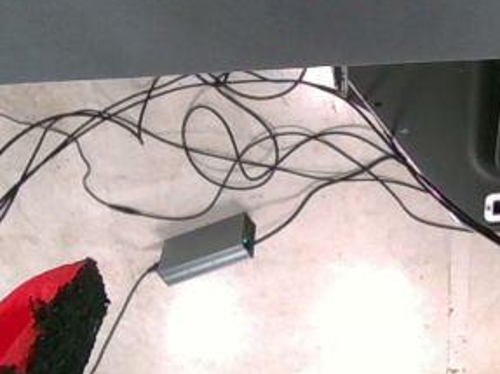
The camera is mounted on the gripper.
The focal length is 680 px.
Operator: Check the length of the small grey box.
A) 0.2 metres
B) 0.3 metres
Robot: A) 0.2 metres
